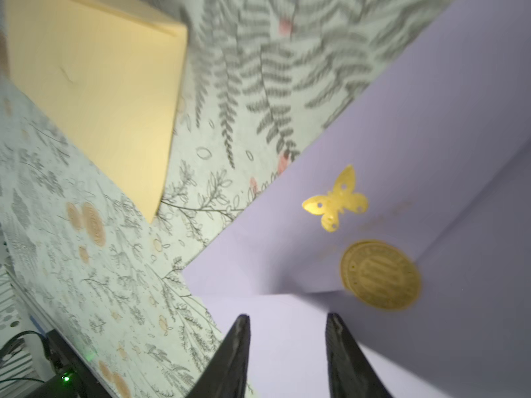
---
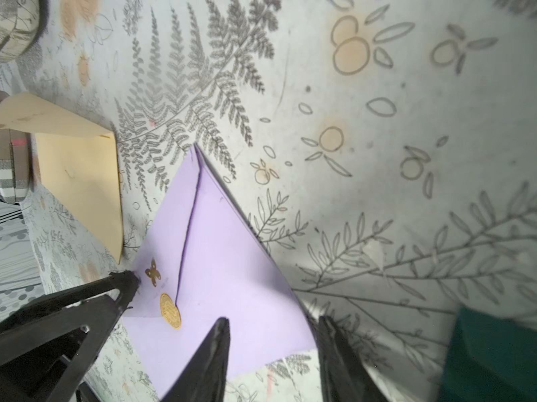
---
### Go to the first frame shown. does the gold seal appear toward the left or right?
Right

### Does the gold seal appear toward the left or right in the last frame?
Left

